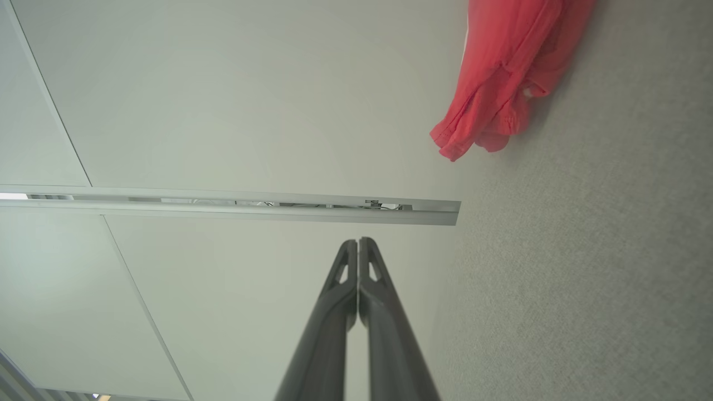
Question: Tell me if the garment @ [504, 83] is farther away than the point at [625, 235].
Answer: Yes

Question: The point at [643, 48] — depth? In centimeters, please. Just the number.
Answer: 13.0

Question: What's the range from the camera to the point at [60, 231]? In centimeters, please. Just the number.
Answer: 77.6

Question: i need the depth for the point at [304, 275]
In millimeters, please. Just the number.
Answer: 817

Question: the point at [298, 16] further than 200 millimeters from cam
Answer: Yes

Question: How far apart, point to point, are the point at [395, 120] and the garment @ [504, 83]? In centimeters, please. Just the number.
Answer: 43.2

